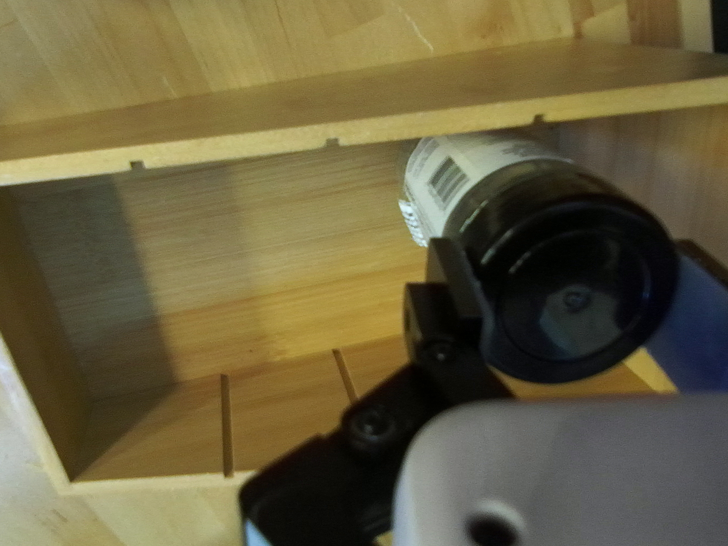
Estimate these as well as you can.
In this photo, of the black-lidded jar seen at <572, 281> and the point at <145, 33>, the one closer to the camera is the black-lidded jar seen at <572, 281>.
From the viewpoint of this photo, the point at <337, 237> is 27.9cm away.
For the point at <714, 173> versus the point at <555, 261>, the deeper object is the point at <714, 173>.
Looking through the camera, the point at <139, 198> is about 24.7cm away.
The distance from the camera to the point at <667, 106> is 17.0cm.
